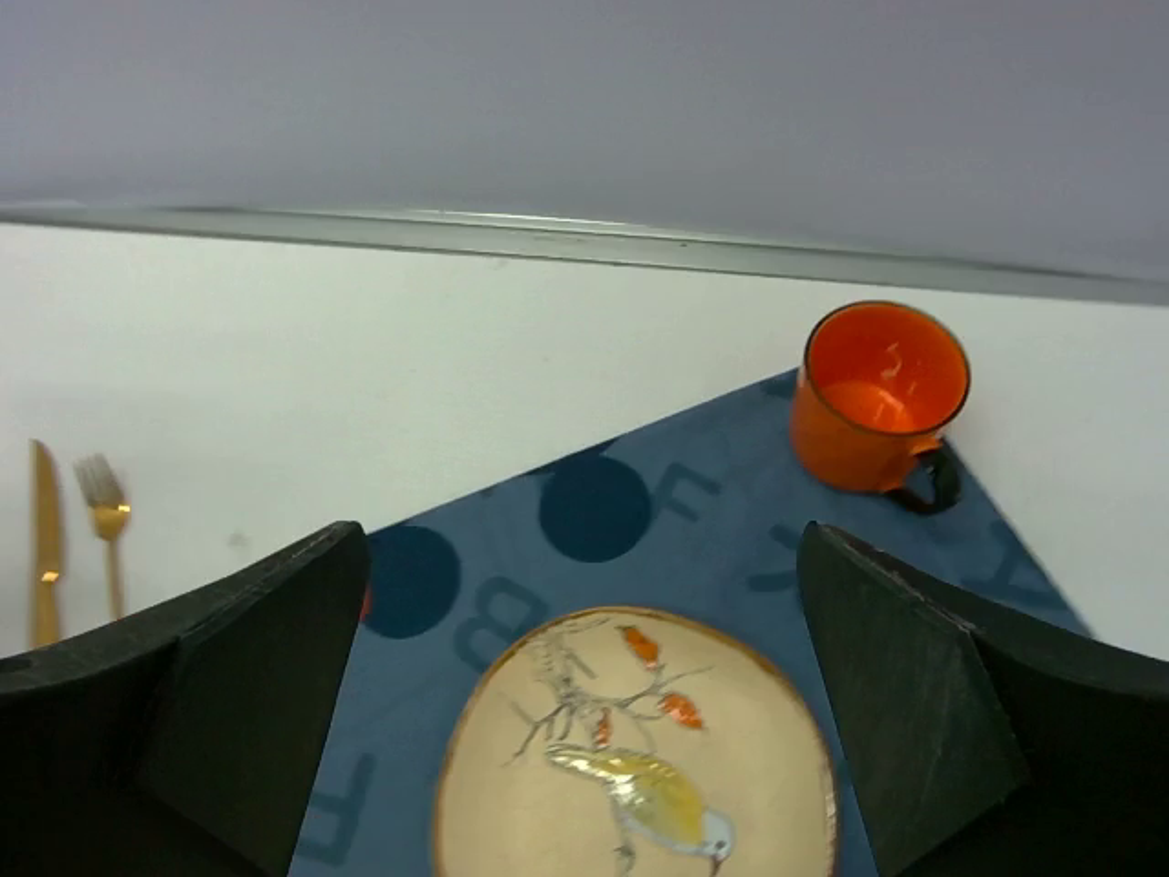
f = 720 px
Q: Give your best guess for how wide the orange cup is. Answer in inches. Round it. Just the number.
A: 3
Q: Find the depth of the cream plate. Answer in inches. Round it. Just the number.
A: 15
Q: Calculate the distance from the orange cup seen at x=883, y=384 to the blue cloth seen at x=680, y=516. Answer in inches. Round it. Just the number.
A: 6
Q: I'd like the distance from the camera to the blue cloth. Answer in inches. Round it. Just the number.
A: 18
